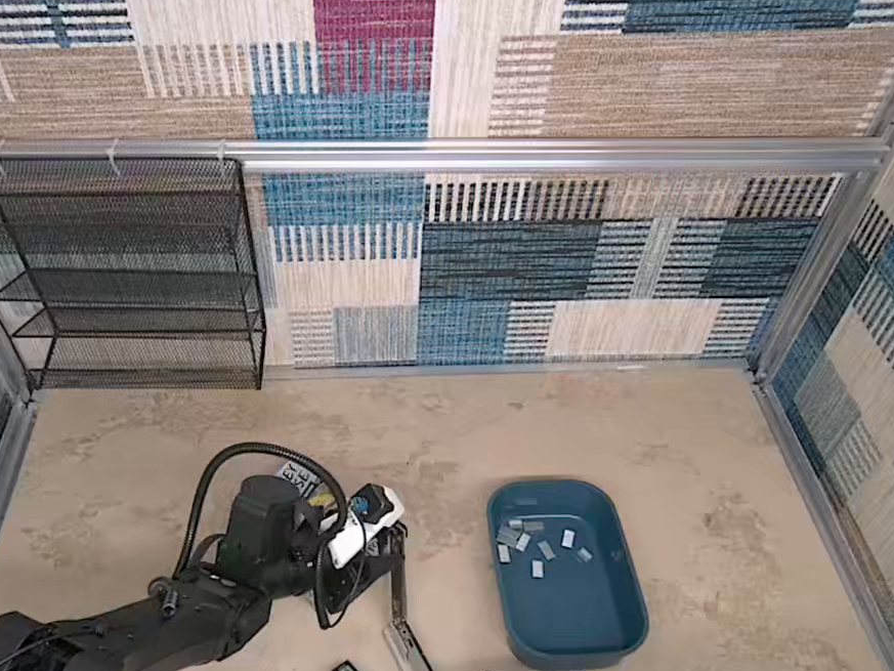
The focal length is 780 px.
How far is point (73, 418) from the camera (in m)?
1.20
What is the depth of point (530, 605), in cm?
98.4
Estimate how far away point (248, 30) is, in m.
0.86
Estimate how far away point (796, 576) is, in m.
1.01
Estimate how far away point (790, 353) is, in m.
1.21
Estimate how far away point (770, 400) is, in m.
1.25
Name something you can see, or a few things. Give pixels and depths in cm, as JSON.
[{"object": "teal plastic tray", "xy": [571, 582], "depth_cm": 97.9}, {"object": "staple strips in tray", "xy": [516, 533], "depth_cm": 103.0}, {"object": "black wire mesh shelf", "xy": [104, 273], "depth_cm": 112.6}]
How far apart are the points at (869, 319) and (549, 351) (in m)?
0.43
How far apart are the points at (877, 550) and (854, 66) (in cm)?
60.1
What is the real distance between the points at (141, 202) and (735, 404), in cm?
92.3
